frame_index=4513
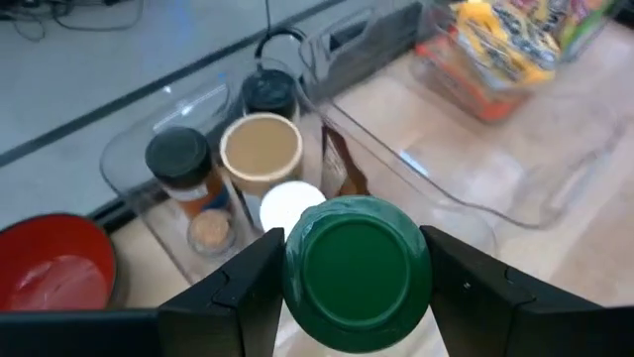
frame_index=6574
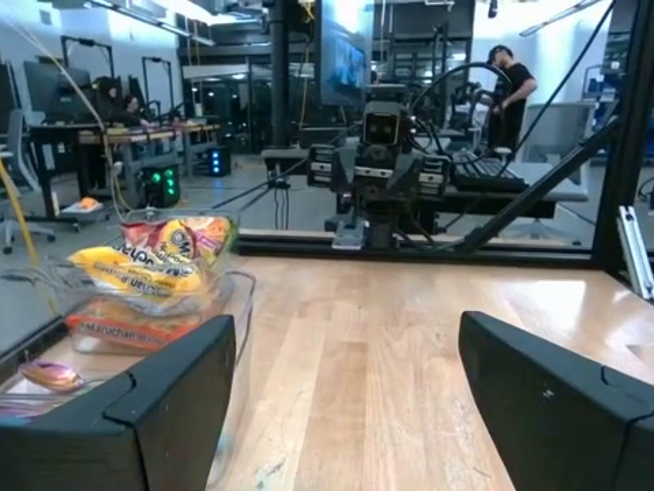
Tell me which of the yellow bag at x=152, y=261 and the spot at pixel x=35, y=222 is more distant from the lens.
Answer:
spot at pixel x=35, y=222
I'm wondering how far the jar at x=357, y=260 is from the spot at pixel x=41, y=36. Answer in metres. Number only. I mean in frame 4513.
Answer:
2.238
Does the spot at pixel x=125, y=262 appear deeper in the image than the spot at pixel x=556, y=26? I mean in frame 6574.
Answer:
no
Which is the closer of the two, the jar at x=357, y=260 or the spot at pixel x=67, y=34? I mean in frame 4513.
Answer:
jar at x=357, y=260
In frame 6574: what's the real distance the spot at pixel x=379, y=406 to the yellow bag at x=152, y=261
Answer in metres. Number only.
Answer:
0.266
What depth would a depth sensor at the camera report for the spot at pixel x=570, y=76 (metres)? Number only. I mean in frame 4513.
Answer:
0.420
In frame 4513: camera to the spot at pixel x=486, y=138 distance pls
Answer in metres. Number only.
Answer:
0.368
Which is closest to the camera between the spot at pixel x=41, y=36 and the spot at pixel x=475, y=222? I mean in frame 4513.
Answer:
spot at pixel x=475, y=222
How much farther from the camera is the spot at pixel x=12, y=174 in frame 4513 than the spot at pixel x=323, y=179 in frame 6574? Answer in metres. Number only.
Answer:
0.636
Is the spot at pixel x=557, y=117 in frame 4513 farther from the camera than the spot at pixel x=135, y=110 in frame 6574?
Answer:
no
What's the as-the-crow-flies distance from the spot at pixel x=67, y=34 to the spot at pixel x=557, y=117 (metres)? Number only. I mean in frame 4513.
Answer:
2.131
